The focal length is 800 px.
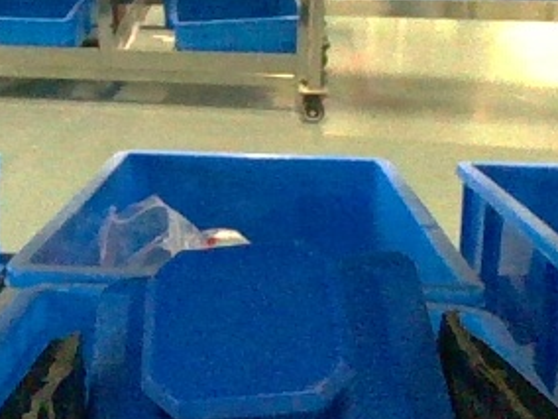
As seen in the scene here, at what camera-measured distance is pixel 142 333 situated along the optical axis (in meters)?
0.085

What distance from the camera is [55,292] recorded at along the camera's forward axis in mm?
548

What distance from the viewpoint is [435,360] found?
87 mm

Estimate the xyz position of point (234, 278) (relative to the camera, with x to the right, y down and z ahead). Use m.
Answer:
(-0.005, 0.008, 0.088)

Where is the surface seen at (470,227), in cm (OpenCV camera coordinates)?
(22.1, 2.0, 95.8)

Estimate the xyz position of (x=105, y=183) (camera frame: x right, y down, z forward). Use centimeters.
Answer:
(-19.1, -2.9, 85.4)

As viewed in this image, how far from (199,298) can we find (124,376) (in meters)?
0.012

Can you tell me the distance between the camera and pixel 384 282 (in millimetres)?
92

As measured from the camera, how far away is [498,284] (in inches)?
34.21

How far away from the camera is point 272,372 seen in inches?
3.06

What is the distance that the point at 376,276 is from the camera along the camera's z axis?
0.302ft

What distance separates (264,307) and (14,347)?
444mm

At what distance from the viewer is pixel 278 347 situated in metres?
0.080

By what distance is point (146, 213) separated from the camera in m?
0.806
